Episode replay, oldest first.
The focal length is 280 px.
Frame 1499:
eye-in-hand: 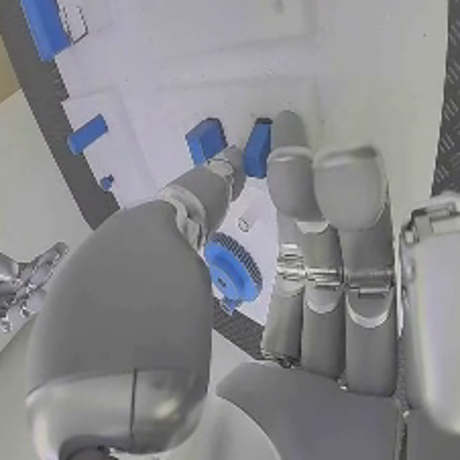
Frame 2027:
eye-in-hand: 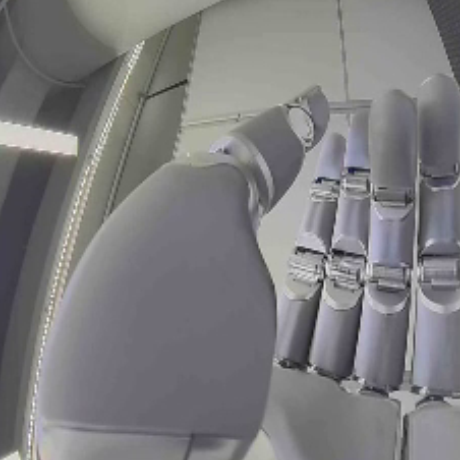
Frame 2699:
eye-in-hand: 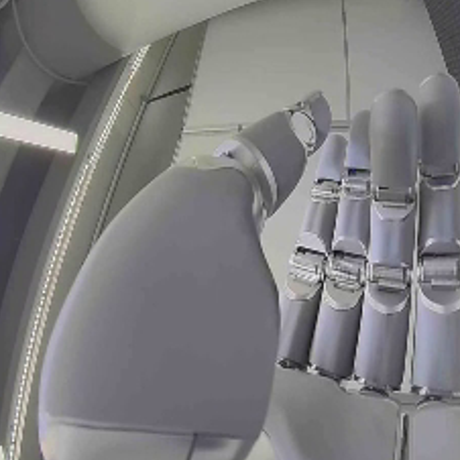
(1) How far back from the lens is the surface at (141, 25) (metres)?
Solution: About 1.351 m from the camera.
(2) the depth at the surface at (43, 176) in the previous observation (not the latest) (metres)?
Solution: Roughly 1.646 m.
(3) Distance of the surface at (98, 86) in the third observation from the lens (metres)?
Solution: Close to 1.680 m.
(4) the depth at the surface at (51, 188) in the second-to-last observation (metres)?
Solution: It's roughly 1.600 m from the lens.
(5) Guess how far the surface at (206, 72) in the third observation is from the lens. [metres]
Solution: About 1.549 m from the camera.
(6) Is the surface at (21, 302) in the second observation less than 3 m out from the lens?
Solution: yes
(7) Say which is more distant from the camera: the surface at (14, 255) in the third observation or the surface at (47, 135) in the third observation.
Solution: The surface at (14, 255) in the third observation is the more distant one.
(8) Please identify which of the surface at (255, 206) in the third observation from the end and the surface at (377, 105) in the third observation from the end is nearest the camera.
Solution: The surface at (377, 105) in the third observation from the end.
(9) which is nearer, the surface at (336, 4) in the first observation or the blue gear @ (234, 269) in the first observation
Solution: The surface at (336, 4) in the first observation.
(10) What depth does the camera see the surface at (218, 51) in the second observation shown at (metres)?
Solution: Depth: 1.494 m.
